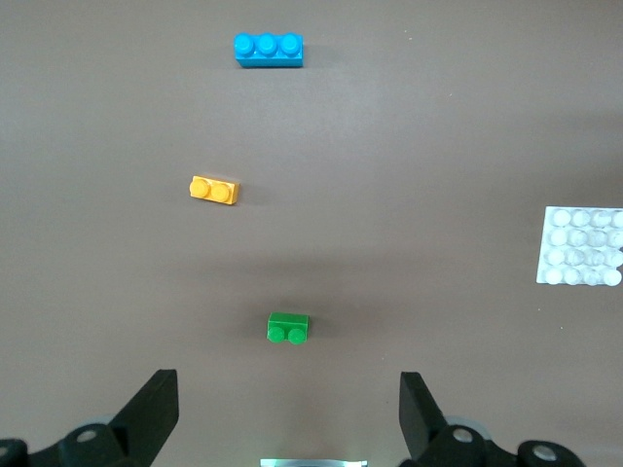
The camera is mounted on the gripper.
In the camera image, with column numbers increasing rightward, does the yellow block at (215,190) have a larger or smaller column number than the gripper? Smaller.
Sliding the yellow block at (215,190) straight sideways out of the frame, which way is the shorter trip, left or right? Left.
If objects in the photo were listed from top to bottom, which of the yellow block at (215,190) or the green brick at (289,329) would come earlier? The yellow block.
